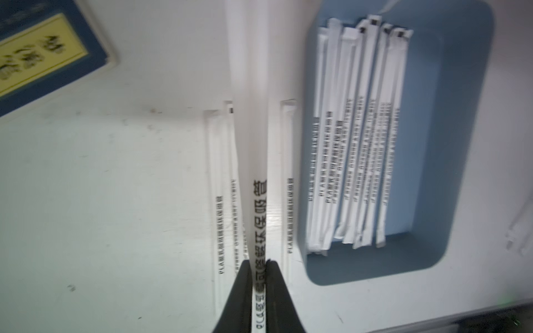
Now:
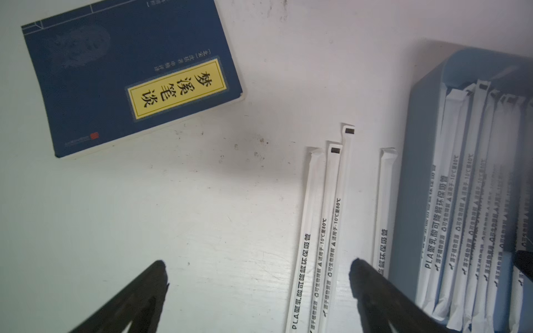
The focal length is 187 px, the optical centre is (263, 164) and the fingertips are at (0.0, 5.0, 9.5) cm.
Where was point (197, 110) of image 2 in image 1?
[58, 86]
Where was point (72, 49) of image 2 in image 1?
out of view
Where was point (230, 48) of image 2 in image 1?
out of view
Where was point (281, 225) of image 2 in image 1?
[193, 193]
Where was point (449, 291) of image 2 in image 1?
[345, 216]
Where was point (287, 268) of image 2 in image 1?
[206, 228]
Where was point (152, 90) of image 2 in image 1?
out of view
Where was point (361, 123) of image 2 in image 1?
[256, 76]
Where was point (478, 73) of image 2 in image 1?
[368, 8]
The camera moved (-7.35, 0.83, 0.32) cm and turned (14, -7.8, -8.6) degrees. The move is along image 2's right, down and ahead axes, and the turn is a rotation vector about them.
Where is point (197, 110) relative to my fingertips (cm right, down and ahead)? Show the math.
Match in image 1: (58, 86)
Lens distortion: small
Corrected for the turn = (58, 86) rotated by (-14, 7.8, 8.6) degrees = (127, 119)
Disparity in x = 127 - 197 = -70 px
Pixels from centre = 127 - 263 = -136 px
Depth = (focal length * move right - pixels from centre * move ahead) / disparity = (187 * (-7.35) - (-136) * 0.32) / (-70) = (-1374.45 - (-43.52)) / (-70) = -1330.93 / (-70) = 19.0 cm
Right of the camera ≈ -6.7 cm
Down from the camera ≈ -5.1 cm
Offset = (right, down, depth) - fingertips = (-6.7, -5.1, 19.0) - (0.0, 5.0, 9.5) = (-6.7, -10.1, 9.5) cm
Between the fingers? no
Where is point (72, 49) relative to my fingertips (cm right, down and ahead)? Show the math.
Match in image 1: out of view, so can't triangulate
Estimated depth ≈ 18.1 cm
Right of the camera ≈ -18.6 cm
Down from the camera ≈ -10.5 cm
Offset = (right, down, depth) - fingertips = (-18.6, -10.5, 18.1) - (0.0, 5.0, 9.5) = (-18.6, -15.5, 8.6) cm
Between the fingers? no
